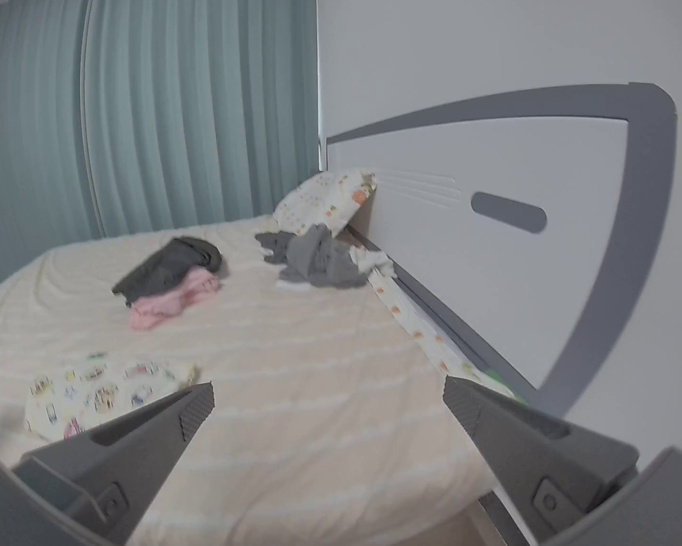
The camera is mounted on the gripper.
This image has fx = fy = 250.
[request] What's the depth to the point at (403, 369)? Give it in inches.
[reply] 16.4 in
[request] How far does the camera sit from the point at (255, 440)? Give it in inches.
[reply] 11.4 in
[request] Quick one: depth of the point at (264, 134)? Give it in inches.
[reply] 59.6 in
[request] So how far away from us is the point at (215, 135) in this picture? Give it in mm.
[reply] 1364 mm
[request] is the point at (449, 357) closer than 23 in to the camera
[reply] Yes
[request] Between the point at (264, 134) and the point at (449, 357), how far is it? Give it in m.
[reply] 1.718 m
